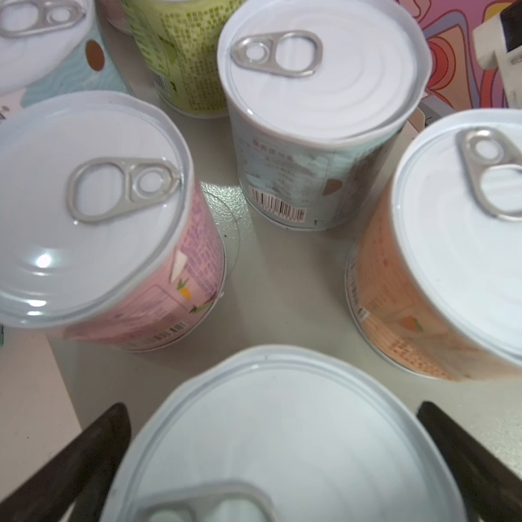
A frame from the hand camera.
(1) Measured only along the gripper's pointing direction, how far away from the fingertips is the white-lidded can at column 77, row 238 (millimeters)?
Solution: 17 mm.
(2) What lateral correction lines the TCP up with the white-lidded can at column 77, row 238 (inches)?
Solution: Left: 2.1 in.
